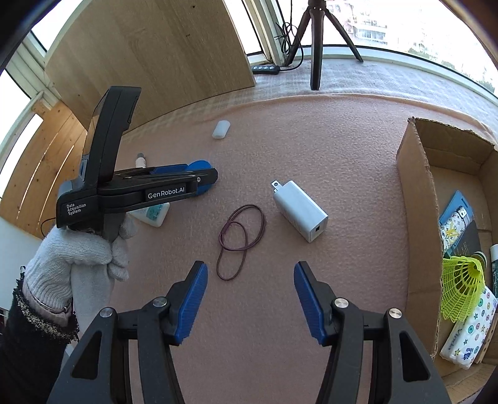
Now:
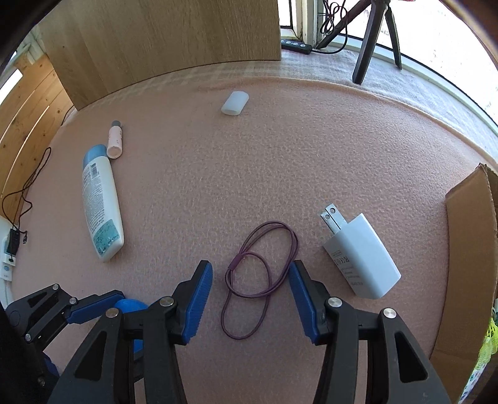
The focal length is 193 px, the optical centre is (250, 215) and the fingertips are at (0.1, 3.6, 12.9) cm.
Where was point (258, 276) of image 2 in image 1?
[239, 236]
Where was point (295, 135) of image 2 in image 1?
[261, 143]
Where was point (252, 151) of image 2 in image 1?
[233, 160]
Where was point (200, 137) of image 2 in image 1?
[200, 157]
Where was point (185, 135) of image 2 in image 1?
[190, 157]
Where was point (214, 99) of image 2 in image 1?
[208, 128]
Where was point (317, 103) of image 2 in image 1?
[278, 116]
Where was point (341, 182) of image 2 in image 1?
[293, 168]
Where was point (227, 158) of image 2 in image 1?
[218, 167]
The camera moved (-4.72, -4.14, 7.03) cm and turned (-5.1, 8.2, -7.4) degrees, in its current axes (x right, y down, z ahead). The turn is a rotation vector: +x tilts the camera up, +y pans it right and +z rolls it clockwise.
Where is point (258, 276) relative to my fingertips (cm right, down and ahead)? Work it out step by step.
Match in image 1: (239, 236)
Lens distortion: small
With the camera's turn undone = (239, 236) rotated by (5.1, -8.2, 7.4) degrees = (210, 216)
Shift in y = 216 - 276 = -60 px
Pixels from centre = 216 - 215 = 1 px
Depth = (focal length * move down - pixels from centre * move ahead) / shift = (193 * (-4.14) - 1 * 7.03) / (-60) = (-799.02 - 7.03) / (-60) = -806.05 / (-60) = 13.4 cm
Right of the camera: about 0.6 cm
Down from the camera: about 4.4 cm
Offset = (right, down, depth) - fingertips = (0.6, 4.4, 13.4) - (0.1, 3.6, 12.9) = (0.5, 0.8, 0.5) cm
Between the fingers? yes
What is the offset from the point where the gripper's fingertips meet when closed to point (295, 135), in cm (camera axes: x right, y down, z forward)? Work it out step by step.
Match in image 1: (261, 143)
Lens distortion: small
With the camera's turn undone = (261, 143) rotated by (5.1, -8.2, 7.4) degrees = (244, 123)
Shift in x = 244 - 295 = -51 px
Pixels from centre = 244 - 250 = -6 px
Depth = (focal length * move right - pixels from centre * move ahead) / shift = (193 * (-4.72) - (-6) * 7.03) / (-51) = (-910.96 - (-42.18)) / (-51) = -868.78 / (-51) = 17.0 cm
Right of the camera: about 4.4 cm
Down from the camera: about -7.7 cm
Offset = (right, down, depth) - fingertips = (4.4, -7.7, 17.0) - (0.1, 3.6, 12.9) = (4.3, -11.3, 4.1) cm
Between the fingers? no
